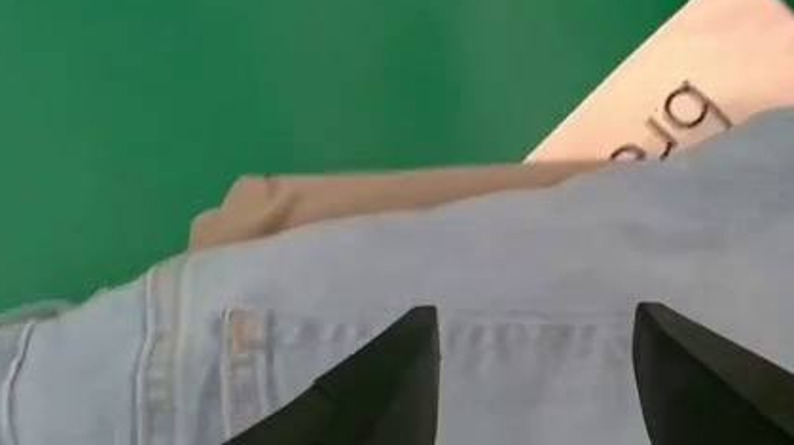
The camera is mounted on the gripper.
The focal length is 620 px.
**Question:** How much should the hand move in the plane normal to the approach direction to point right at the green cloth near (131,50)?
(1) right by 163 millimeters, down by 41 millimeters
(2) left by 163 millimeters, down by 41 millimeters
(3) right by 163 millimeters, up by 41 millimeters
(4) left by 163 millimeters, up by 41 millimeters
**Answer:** (4)

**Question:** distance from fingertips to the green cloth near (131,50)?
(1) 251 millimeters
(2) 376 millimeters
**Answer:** (1)

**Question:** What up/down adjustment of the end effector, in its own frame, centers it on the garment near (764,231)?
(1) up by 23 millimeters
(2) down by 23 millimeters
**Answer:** (2)

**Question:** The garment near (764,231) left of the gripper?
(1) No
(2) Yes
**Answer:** (1)

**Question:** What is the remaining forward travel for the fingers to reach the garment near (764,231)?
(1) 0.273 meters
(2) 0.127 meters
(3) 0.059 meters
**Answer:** (2)

